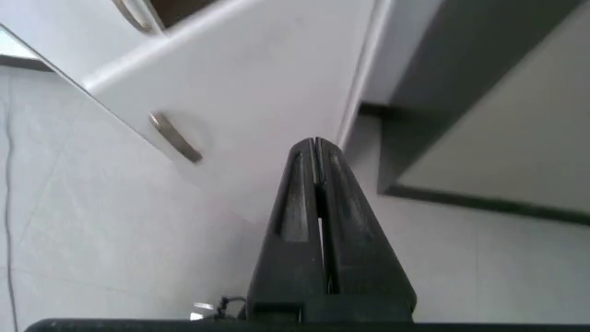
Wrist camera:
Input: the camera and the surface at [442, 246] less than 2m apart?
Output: yes
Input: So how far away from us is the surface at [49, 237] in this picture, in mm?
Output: approximately 1069mm
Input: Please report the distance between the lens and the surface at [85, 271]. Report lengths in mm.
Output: approximately 1032mm
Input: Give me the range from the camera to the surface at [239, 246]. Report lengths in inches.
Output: approximately 40.0in
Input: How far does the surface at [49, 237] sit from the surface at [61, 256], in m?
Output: approximately 0.088m
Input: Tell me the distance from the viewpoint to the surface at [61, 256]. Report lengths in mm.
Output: approximately 1049mm
